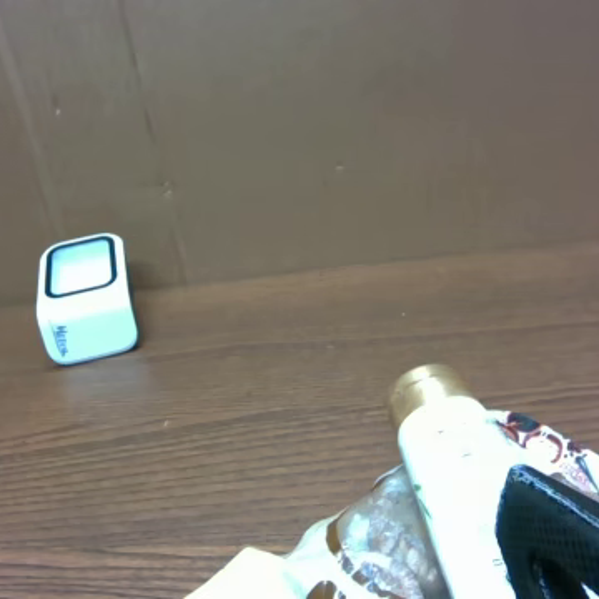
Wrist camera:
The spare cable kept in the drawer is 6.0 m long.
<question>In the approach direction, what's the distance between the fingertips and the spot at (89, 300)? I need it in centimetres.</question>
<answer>About 39.1 cm along the axis.</answer>
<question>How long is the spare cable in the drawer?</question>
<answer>The spare cable in the drawer is 6.0 m long.</answer>
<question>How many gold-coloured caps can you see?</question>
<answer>One</answer>
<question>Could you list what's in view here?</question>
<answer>There's a small white device with a dark-rimmed square window, a white container with a gold cap, some printed plastic packaging, and part of a black gripper, all on or above a brown wood-grain surface.</answer>
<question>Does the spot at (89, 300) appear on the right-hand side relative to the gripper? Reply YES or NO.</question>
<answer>NO</answer>
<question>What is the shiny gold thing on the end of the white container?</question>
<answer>Cap</answer>
